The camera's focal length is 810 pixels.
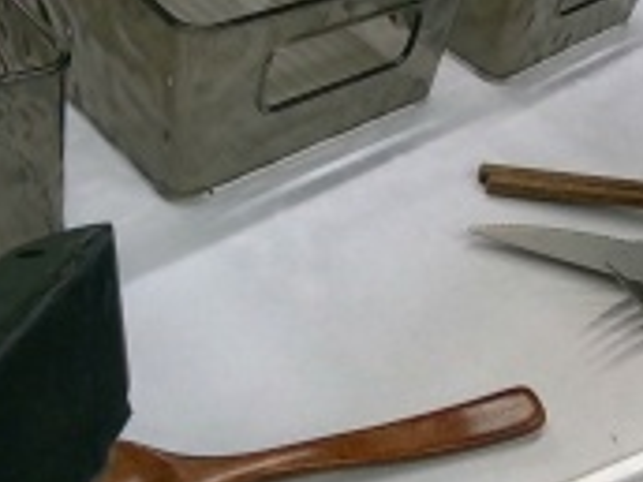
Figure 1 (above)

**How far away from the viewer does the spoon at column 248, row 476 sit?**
Maybe 0.228 m.

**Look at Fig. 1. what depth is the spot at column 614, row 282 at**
It's 0.320 m away.

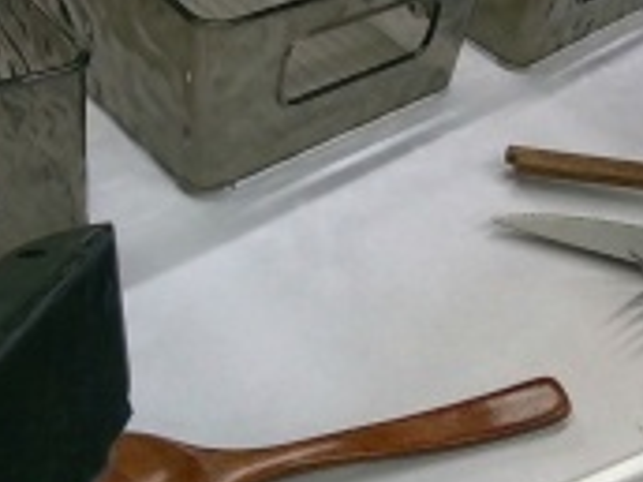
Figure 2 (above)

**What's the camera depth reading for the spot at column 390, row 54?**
Depth: 0.393 m.

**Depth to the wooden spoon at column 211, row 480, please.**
The depth is 0.222 m.

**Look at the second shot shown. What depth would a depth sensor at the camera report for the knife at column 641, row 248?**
Roughly 0.313 m.

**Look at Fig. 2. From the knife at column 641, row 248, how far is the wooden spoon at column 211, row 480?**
Estimated: 0.190 m.

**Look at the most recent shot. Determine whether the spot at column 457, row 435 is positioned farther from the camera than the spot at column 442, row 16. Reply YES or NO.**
NO

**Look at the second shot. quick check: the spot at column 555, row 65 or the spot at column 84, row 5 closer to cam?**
The spot at column 84, row 5 is in front.

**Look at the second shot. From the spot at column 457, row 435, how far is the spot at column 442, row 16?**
They're about 0.179 m apart.

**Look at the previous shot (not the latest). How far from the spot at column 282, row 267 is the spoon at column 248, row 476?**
Estimated: 0.087 m.

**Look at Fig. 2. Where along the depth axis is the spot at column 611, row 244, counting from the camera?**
It's roughly 0.313 m from the lens.

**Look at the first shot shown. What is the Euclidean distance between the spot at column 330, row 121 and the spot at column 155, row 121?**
Roughly 0.082 m in a straight line.

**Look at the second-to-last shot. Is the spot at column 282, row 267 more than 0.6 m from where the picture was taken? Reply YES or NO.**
NO

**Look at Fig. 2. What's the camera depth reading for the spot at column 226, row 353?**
That's 0.263 m.

